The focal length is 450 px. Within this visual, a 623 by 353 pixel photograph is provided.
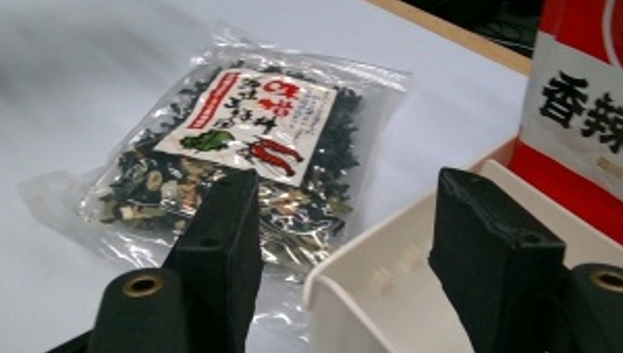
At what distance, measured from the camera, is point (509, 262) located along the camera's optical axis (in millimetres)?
72

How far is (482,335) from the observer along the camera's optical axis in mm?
82

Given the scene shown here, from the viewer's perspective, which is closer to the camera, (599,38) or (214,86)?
(599,38)

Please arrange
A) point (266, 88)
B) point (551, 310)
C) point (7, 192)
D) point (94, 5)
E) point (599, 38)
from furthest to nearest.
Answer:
point (94, 5) > point (266, 88) > point (7, 192) > point (599, 38) > point (551, 310)

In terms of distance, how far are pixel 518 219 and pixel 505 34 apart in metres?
2.136

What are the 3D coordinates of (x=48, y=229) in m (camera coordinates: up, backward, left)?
(-0.033, -0.279, 0.163)

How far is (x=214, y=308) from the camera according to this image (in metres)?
0.072

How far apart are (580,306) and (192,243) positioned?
5.9 cm

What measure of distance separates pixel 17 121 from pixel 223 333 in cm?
35.8

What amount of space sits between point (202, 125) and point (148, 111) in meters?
0.073

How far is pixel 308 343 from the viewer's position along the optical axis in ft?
0.773

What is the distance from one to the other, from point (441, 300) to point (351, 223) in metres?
0.072

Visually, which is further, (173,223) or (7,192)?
(7,192)

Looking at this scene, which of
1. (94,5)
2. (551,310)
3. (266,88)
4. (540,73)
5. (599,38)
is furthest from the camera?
(94,5)

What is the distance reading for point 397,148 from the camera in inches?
13.82

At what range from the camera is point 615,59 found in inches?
8.15

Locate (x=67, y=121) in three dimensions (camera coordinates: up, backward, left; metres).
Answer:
(0.044, -0.353, 0.192)

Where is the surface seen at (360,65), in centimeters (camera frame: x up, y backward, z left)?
(10.2, -41.2, -4.5)

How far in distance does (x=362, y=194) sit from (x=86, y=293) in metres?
0.181

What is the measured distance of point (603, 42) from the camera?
0.211 meters

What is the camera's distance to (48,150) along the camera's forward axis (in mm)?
328

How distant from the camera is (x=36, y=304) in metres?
0.243

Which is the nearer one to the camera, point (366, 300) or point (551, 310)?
point (551, 310)
